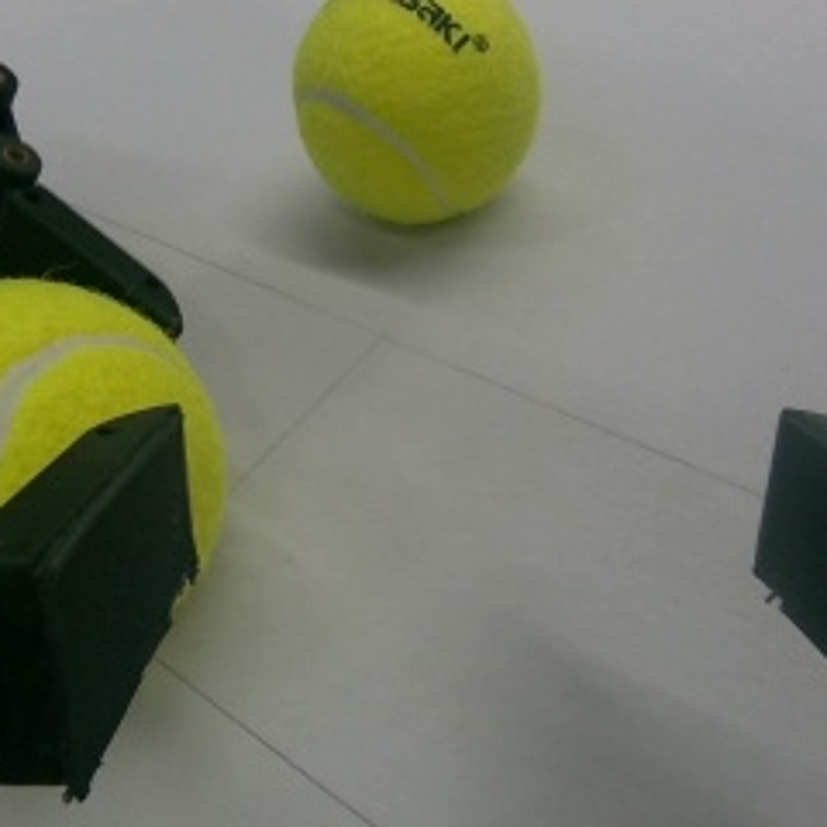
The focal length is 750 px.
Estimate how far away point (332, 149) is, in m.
0.19
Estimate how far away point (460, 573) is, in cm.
14.5
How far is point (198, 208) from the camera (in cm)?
23.7
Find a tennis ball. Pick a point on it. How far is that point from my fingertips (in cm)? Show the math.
Where the fingertips would meet: at (464, 456), depth ≈ 11.2 cm
Tennis ball: at (415, 67), depth ≈ 17.4 cm
Forward = object depth - fingertip depth = 17.4 - 11.2 = 6.2 cm
Right of the fingertips ≈ -0.7 cm
Down from the fingertips ≈ -8.7 cm
Total distance = √(forward² + right² + down²) = √(6.2² + (-0.7)² + (-8.7)²) = 10.7 cm
